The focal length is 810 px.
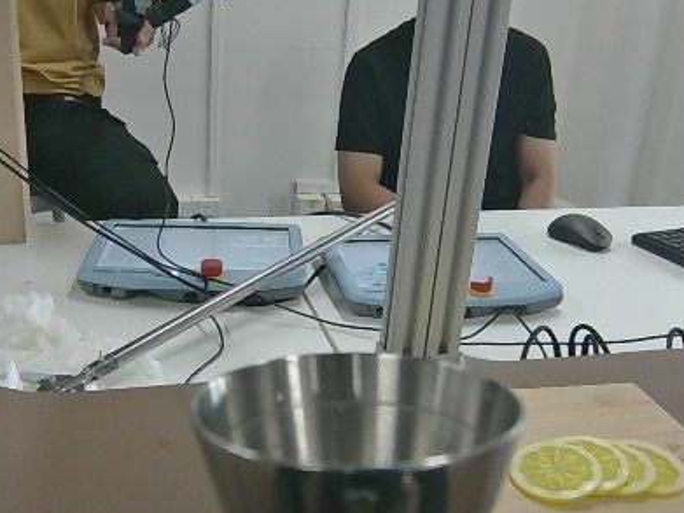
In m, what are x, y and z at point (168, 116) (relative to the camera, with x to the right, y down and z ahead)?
(-0.532, -0.431, 2.472)

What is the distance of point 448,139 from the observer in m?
0.610

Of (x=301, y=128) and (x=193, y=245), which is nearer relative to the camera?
(x=193, y=245)

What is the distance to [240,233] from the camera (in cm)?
119.5

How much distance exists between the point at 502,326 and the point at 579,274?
9.88 inches

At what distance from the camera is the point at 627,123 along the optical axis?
8.776 feet

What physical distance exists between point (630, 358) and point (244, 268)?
1.681 ft

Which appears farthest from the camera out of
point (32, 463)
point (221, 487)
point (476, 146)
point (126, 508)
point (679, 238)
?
point (679, 238)

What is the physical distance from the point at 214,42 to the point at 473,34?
196.8cm

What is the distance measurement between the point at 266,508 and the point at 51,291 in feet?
2.872

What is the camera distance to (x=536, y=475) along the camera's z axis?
0.547 m

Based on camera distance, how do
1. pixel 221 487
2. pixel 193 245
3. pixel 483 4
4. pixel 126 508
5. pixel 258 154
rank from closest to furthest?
pixel 221 487
pixel 126 508
pixel 483 4
pixel 193 245
pixel 258 154

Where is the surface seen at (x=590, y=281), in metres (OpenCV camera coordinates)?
(0.361, 0.036, 1.213)

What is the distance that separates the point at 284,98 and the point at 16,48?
1517 mm

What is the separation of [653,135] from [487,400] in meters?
2.535

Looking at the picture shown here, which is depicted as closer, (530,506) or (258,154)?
(530,506)

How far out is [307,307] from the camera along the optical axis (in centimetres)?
105.4

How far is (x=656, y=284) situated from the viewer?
4.003 ft

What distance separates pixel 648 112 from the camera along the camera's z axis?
261.0cm

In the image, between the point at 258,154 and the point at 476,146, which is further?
the point at 258,154

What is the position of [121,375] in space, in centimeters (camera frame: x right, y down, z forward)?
(-23.1, 12.5, 84.0)

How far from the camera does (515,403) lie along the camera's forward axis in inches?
10.34

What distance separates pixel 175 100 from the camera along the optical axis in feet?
8.071
